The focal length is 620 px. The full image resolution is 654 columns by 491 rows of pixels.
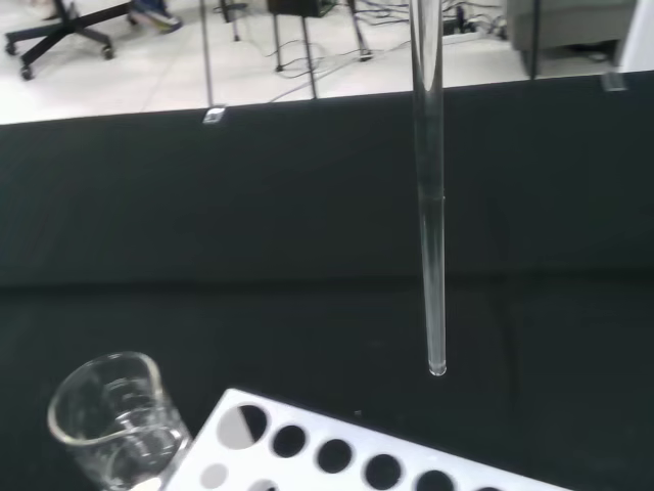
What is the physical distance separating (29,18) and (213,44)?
1.241 meters

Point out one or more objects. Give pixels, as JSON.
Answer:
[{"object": "rod", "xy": [432, 204]}]

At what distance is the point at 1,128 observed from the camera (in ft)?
2.937

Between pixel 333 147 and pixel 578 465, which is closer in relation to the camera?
pixel 578 465

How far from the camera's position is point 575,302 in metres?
0.518

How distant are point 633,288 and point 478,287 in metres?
0.123

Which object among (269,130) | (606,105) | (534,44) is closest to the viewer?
(606,105)

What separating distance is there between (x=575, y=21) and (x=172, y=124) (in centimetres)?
171.8

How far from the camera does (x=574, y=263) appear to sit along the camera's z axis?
0.550 metres

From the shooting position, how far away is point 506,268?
1.828 ft

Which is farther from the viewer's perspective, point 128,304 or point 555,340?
point 128,304

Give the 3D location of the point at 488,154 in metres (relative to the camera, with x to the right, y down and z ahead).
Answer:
(0.174, -0.100, 0.685)

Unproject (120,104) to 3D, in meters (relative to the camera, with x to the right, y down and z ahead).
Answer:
(-0.880, -0.595, 2.636)

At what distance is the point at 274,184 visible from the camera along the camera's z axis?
2.300 ft

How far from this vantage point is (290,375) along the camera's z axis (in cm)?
50.2

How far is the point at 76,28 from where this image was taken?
3114mm

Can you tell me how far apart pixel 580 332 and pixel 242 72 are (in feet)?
7.893

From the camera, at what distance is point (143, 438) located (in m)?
0.389
